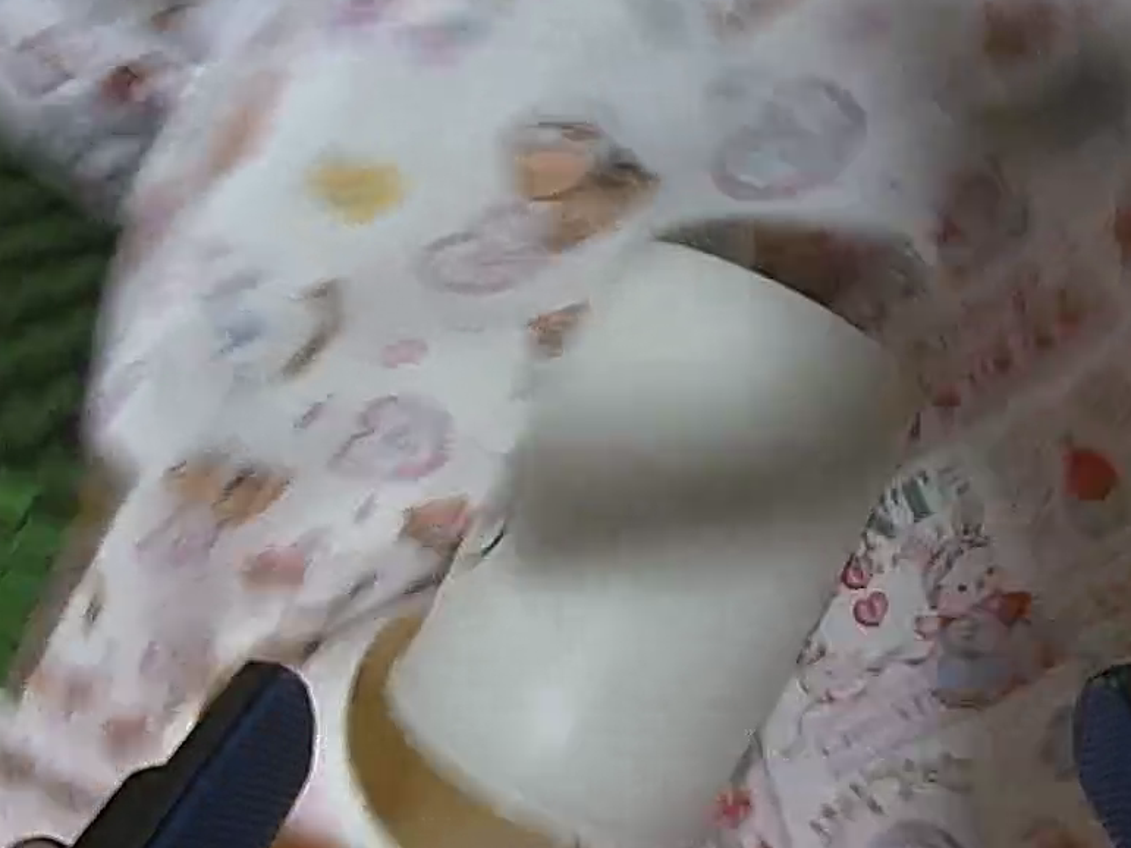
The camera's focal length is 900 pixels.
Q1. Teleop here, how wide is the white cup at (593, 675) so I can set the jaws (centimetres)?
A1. 6.5 centimetres.

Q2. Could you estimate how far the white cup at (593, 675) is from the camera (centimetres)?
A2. 15.3 centimetres.

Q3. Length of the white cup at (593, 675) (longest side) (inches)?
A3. 4.3 inches.

